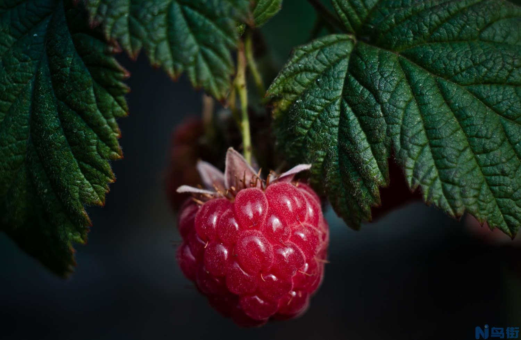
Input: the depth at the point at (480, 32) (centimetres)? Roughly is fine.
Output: Depth: 9 cm.
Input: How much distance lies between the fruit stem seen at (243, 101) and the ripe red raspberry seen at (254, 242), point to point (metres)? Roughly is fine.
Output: ~0.02 m
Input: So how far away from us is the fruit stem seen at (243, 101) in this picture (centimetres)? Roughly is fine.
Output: 10 cm from the camera.
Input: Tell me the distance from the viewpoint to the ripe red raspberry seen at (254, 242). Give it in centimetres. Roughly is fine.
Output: 9 cm or so.
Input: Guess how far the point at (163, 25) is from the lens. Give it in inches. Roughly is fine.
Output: Its depth is about 3 in.
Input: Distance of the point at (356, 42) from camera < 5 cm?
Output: No
